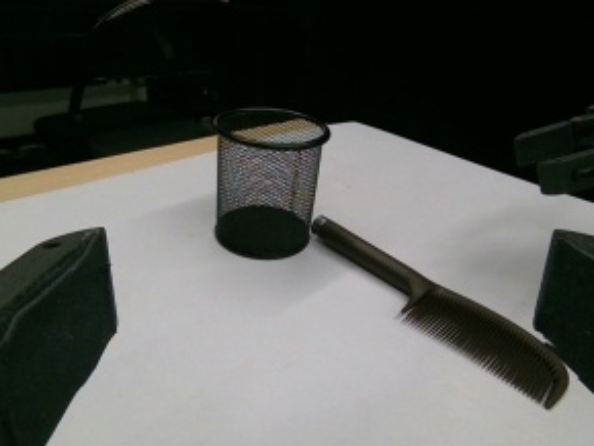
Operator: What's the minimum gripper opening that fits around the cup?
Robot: Approximately 76 mm
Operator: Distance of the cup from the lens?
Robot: Approximately 339 mm
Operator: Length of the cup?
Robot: Approximately 128 mm
